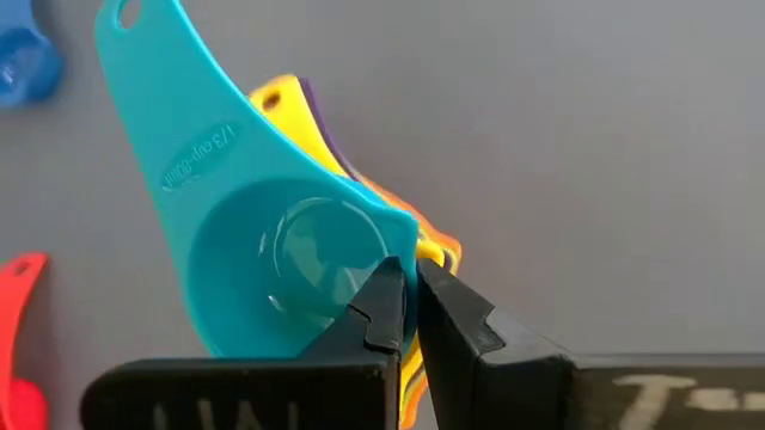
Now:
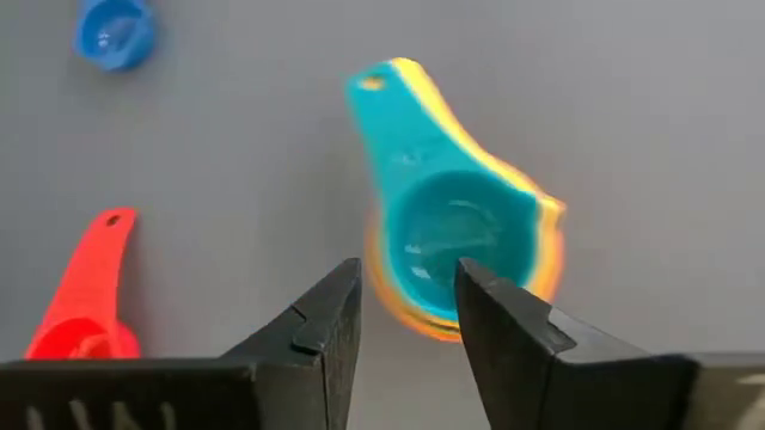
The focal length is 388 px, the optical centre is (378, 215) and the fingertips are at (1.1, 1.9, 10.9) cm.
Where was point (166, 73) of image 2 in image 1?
[72, 105]
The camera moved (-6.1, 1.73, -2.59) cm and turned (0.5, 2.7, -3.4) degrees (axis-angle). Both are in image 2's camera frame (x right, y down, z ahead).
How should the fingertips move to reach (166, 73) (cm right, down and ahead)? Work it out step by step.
In image 1: (72, 105)
Lens distortion: small
Corrected for the turn = (72, 105) rotated by (-0.5, -2.7, 3.4) degrees = (49, 85)
Disparity in x = 49 - 166 = -117 px
Pixels from centre = 49 - 378 = -329 px
Depth = (focal length * move right - pixels from centre * move ahead) / disparity = (388 * (-6.1) - (-329) * (-2.59)) / (-117) = (-2366.8 - 852.11) / (-117) = -3218.91 / (-117) = 27.5 cm
Right of the camera ≈ -15.2 cm
Down from the camera ≈ -10.2 cm
Offset = (right, down, depth) - fingertips = (-15.2, -10.2, 27.5) - (1.1, 1.9, 10.9) = (-16.3, -12.1, 16.6) cm
Is that point where the fingertips would close? no
